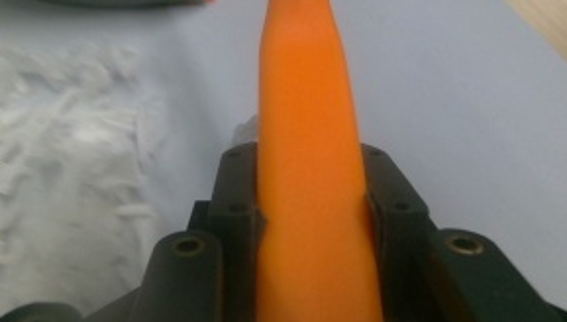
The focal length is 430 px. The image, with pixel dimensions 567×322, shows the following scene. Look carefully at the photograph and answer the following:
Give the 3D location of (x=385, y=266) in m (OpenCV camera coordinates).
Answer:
(0.018, 0.019, 0.077)

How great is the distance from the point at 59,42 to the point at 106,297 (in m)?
0.131

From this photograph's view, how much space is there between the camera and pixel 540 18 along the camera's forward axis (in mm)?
309

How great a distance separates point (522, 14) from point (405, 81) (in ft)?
0.474

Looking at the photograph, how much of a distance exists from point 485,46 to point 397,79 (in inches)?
2.73

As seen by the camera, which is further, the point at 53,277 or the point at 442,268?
the point at 53,277

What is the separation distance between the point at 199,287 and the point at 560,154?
22.0cm

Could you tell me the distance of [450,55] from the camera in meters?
0.245

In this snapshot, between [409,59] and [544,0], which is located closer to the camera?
[409,59]

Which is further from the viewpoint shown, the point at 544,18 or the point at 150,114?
the point at 544,18

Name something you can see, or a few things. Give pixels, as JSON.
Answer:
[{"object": "handle", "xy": [309, 161]}]

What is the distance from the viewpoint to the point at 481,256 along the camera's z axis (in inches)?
2.64

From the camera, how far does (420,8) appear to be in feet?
0.867

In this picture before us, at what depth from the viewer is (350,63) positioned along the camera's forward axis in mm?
229

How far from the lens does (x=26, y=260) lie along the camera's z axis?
150mm

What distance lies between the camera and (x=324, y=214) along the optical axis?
0.079 meters

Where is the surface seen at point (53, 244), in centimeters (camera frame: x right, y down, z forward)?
(-8.5, 3.1, 15.4)

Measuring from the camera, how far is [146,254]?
0.158m
